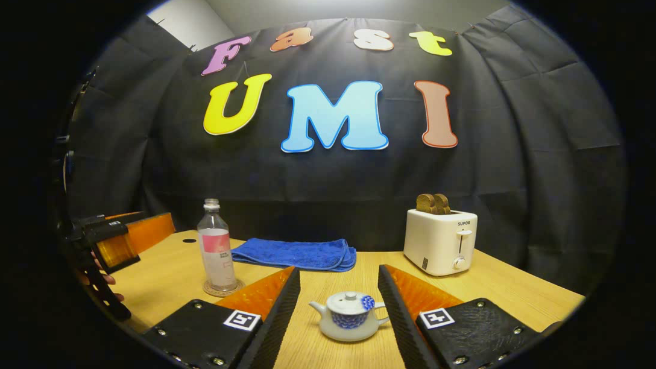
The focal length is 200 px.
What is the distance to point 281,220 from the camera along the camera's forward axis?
61.0 centimetres

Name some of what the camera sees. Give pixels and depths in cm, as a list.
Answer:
- white-and-blue ceramic teapot (348,316): 16.3 cm

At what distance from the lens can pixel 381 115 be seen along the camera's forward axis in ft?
1.917

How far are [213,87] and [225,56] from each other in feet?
0.857

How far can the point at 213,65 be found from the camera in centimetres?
66.9

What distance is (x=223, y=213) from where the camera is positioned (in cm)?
63.3

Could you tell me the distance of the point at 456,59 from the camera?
1.834 feet

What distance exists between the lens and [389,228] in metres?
0.574

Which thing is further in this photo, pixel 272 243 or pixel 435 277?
pixel 272 243

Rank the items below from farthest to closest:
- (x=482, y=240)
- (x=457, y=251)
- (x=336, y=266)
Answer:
(x=482, y=240), (x=336, y=266), (x=457, y=251)

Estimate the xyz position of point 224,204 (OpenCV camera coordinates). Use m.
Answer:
(-0.378, 0.082, 0.629)

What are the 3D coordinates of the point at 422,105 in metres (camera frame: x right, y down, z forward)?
(0.331, -0.320, 0.574)

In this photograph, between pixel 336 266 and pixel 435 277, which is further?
pixel 336 266

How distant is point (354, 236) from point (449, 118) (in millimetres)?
590

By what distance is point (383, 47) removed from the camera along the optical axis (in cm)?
60.1

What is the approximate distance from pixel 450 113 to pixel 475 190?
1.117 ft

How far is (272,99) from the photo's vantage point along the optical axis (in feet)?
2.055

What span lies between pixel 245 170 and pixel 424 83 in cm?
75.6
